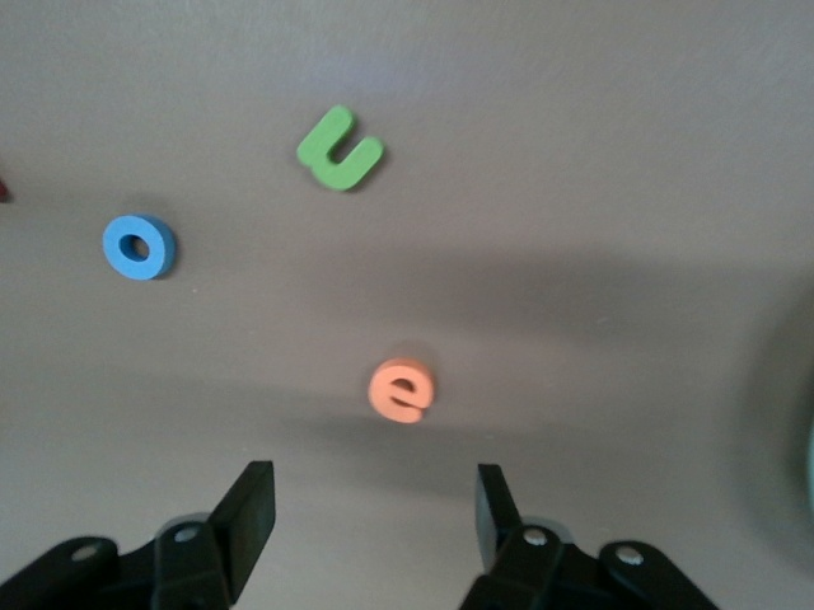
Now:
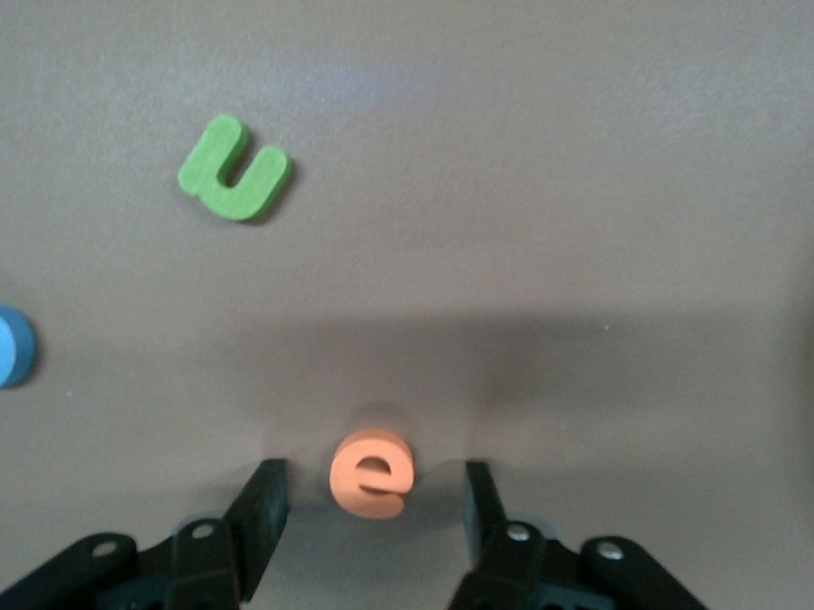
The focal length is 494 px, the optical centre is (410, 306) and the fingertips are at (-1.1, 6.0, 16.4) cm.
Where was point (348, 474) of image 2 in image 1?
[383, 387]
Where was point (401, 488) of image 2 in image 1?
[421, 404]
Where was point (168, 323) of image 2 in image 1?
[272, 254]
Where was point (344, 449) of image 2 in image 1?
[382, 369]
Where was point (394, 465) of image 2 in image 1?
[419, 388]
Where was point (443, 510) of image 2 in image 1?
[453, 425]
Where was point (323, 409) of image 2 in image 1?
[373, 335]
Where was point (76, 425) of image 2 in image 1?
[196, 314]
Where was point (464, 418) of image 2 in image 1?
[481, 354]
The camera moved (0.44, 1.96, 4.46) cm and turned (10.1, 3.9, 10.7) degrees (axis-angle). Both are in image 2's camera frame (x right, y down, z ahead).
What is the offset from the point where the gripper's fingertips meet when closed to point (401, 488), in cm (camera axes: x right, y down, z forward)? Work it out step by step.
In image 1: (421, 404)
Lens distortion: small
Corrected for the turn = (421, 404) rotated by (-10.1, -3.9, -10.7) degrees = (415, 497)
Parallax in x = 415 − 401 = 14 px
Pixels from centre = 415 − 410 = 5 px
Depth = (focal length × move right − pixels from centre × move ahead) ÷ parallax = (494 × 0.44 − 5 × 4.46) ÷ 14 = (217.36 − 22.3) ÷ 14 = 195.06 ÷ 14 = 13.9 cm
Right of the camera = (x − centre x) × depth ÷ focal length = (401 − 410) × 13.9 ÷ 494 = -0.3 cm
Down from the camera = (y − centre y) × depth ÷ focal length = (488 − 306) × 13.9 ÷ 494 = 5.1 cm
From the fingertips = (right, down, depth) − fingertips = (-0.3, 5.1, 13.9) − (-1.1, 6.0, 16.4) = (0.8, -0.9, -2.5) cm
Between the fingers? maybe
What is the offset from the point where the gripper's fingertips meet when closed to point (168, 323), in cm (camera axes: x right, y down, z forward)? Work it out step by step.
In image 1: (272, 254)
Lens distortion: small
Corrected for the turn = (272, 254) rotated by (-10.1, -3.9, -10.7) degrees = (236, 371)
Parallax in x = 236 − 168 = 68 px
Pixels from centre = 236 − 410 = -174 px
Depth = (focal length × move right − pixels from centre × move ahead) ÷ parallax = (494 × 0.44 − (-174) × 4.46) ÷ 68 = (217.36 − (-776.04)) ÷ 68 = 993.4 ÷ 68 = 14.6 cm
Right of the camera = (x − centre x) × depth ÷ focal length = (168 − 410) × 14.6 ÷ 494 = -7.2 cm
Down from the camera = (y − centre y) × depth ÷ focal length = (323 − 306) × 14.6 ÷ 494 = 0.5 cm
From the fingertips = (right, down, depth) − fingertips = (-7.2, 0.5, 14.6) − (-1.1, 6.0, 16.4) = (-6.1, -5.5, -1.8) cm
Between the fingers? no
